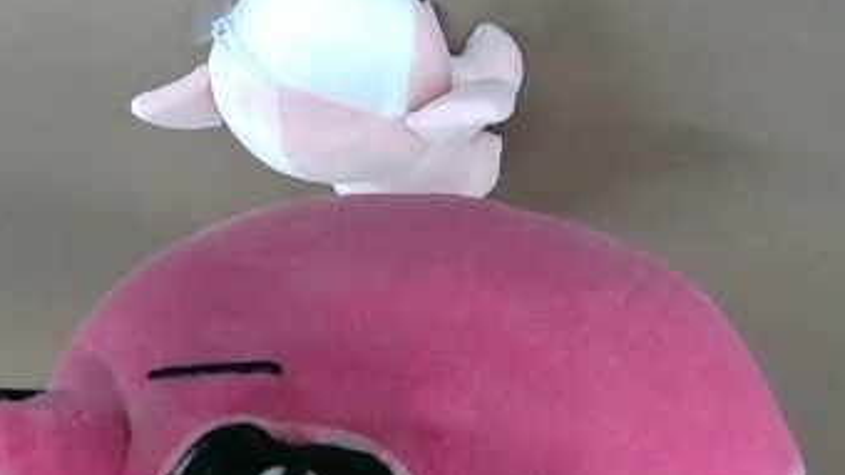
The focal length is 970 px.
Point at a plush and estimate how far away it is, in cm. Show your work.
Location: (329, 73)
Edges: (233, 9), (509, 116)
Size in pixels = sqrt((509 - 233)**2 + (116 - 9)**2) = 296 px
True size ~ 12.2 cm
Depth = focal length * true size / size in pixels = 970 * 12.2 / 296 = 40.0 cm
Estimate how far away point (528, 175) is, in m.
0.52
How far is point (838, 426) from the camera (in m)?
0.48
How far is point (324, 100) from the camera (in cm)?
38.9
